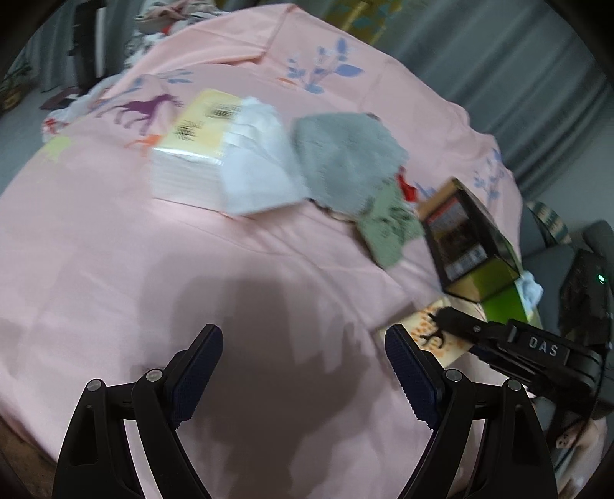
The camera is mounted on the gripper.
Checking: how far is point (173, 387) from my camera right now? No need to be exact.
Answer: approximately 6cm
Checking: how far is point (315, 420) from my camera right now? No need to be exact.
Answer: approximately 12cm
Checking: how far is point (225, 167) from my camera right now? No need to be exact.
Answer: approximately 12cm
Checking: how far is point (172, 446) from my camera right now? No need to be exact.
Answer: approximately 4cm
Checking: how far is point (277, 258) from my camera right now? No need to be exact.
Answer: approximately 18cm
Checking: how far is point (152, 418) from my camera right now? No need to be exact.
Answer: approximately 5cm
